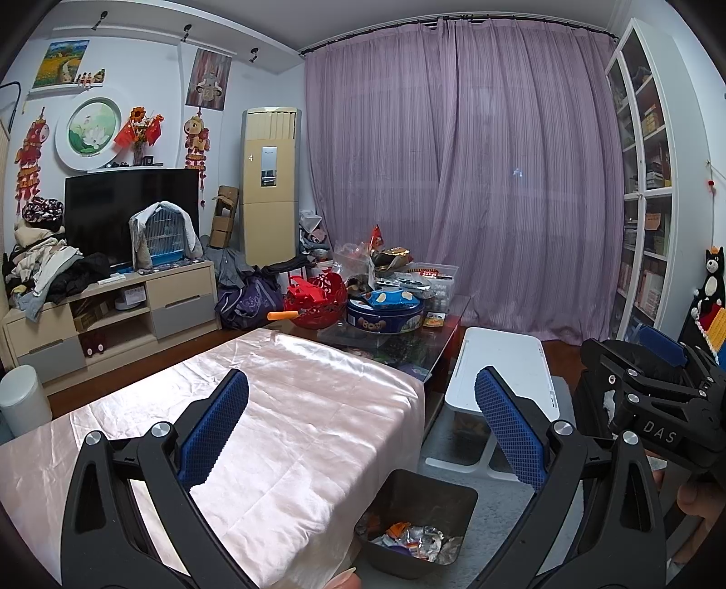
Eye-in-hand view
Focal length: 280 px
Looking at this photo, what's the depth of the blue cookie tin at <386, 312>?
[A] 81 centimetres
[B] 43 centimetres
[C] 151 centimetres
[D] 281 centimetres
A
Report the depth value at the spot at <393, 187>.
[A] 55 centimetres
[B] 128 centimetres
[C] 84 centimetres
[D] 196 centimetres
D
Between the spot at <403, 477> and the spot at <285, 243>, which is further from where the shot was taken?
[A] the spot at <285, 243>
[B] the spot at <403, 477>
A
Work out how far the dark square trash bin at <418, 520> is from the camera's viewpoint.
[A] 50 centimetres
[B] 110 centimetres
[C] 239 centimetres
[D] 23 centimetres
A
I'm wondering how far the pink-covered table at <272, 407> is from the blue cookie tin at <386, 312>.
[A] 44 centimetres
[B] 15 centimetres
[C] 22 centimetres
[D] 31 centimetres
A
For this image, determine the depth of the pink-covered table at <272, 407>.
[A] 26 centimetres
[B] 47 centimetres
B
